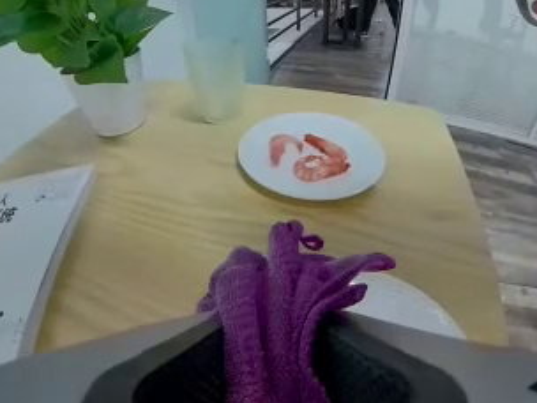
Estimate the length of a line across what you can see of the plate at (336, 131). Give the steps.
Actual size ≈ 14.8 cm
Edges: (239, 157), (384, 157)
Size in the image = 384 − 239 = 145 px
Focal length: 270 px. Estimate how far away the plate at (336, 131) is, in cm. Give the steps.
Distance = focal length × actual size ÷ size in the image = 270 × 14.8 ÷ 145 = 27.6 cm
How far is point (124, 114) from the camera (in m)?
0.310
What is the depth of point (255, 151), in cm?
27.5
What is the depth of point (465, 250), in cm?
18.0
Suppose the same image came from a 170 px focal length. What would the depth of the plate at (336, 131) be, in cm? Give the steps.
Distance = focal length × actual size ÷ size in the image = 170 × 14.8 ÷ 145 = 17.4 cm
